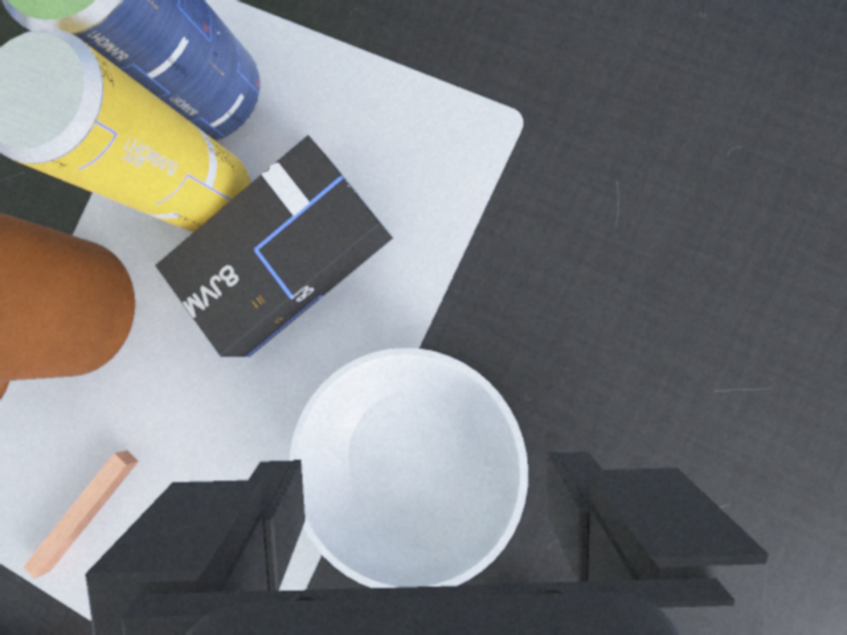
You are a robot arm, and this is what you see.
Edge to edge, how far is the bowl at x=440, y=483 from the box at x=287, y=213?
4.6 cm
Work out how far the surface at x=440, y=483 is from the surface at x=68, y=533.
22.1 cm
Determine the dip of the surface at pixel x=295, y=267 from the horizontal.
0 degrees
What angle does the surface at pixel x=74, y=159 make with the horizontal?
90 degrees
